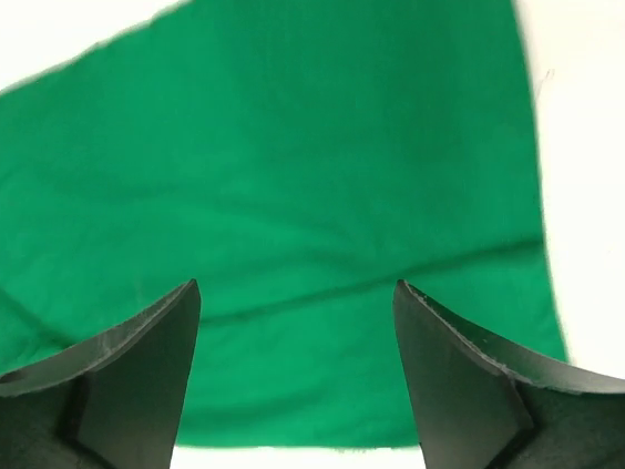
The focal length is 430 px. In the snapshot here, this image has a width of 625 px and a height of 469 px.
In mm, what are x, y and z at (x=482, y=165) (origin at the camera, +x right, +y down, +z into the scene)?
(92, -37, 236)

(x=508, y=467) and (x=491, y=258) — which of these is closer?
(x=508, y=467)

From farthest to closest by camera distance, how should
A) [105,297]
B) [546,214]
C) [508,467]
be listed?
[105,297] → [546,214] → [508,467]

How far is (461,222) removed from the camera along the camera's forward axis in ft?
0.81

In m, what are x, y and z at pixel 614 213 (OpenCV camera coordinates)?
(0.155, -0.011, 0.225)

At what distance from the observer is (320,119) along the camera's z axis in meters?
0.26

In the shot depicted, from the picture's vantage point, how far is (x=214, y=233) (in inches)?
11.75

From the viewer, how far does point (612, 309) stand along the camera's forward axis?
0.782ft

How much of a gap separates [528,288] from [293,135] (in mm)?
162

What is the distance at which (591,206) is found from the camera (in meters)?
0.23

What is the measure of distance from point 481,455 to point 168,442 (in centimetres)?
7.9

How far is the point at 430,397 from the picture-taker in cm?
10.8

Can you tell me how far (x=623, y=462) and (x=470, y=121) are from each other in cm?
20.8

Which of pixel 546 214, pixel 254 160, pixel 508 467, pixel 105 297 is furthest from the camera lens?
pixel 105 297

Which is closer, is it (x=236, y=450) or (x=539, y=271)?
(x=539, y=271)

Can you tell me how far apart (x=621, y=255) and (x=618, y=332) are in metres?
0.04

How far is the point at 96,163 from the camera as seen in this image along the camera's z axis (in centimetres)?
31.0

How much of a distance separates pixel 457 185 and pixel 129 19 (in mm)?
231

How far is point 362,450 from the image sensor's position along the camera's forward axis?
317 mm

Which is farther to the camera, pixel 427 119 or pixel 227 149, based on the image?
pixel 227 149

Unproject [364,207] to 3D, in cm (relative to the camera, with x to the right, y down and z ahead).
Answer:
(3.1, -1.6, 26.2)

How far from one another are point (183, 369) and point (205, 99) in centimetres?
19.5

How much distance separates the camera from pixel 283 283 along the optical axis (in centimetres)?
29.3
